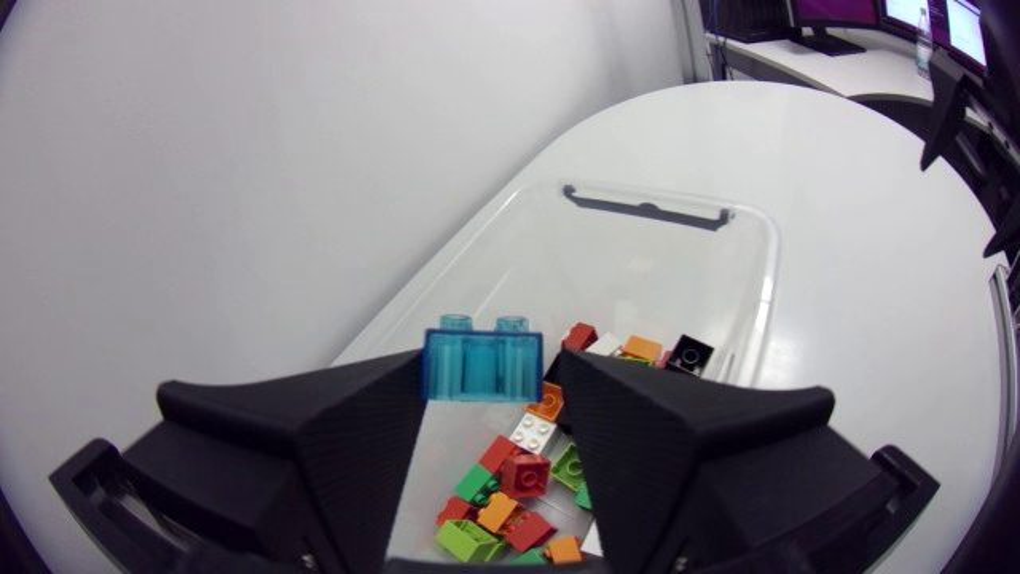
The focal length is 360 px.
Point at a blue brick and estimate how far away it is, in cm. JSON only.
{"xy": [485, 359], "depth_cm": 9.8}
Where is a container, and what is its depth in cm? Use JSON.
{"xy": [749, 239], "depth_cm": 17.4}
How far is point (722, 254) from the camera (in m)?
0.20
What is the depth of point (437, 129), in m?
0.52
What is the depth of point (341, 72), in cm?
38.6
